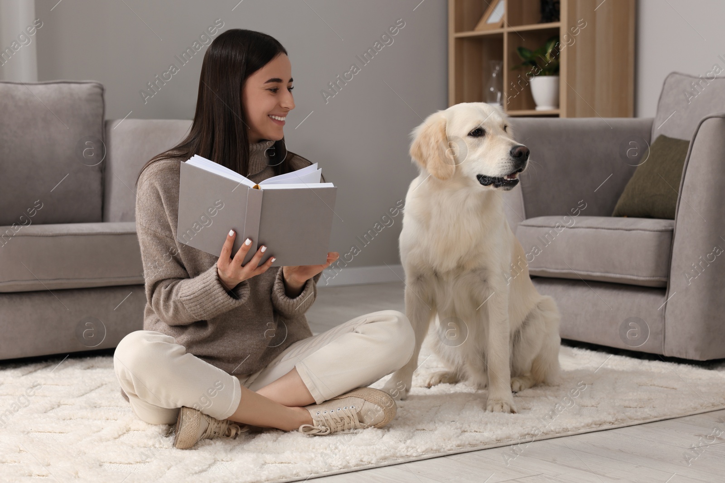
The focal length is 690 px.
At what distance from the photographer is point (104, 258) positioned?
2.28 meters

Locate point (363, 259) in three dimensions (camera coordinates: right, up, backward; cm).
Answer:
(0, -11, -443)

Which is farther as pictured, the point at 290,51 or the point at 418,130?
the point at 290,51

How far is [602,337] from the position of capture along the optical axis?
2.41 metres

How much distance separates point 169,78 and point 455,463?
2.85 m

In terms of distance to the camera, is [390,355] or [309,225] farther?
[390,355]

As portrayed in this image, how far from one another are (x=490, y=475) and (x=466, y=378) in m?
0.74

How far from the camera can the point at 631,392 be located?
6.21 feet

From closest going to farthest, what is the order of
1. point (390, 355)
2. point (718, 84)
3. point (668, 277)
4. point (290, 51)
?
1. point (390, 355)
2. point (668, 277)
3. point (718, 84)
4. point (290, 51)

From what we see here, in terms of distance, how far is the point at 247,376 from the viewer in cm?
161

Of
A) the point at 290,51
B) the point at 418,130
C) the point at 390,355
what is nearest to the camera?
the point at 390,355

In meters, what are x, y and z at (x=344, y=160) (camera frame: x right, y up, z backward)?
(-0.11, 0.51, -4.27)

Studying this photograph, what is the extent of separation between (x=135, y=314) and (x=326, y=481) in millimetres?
1359

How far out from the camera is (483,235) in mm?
1779

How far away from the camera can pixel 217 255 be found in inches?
53.2

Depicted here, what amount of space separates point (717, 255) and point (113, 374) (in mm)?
1890

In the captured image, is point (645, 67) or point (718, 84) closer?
point (718, 84)

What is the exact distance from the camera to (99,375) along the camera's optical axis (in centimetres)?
208

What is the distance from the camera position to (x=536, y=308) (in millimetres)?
1965

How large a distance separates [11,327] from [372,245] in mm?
2575

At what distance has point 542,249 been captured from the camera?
2531mm

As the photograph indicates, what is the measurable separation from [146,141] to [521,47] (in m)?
2.48

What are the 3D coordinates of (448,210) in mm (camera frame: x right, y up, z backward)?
(224, 81, -1792)
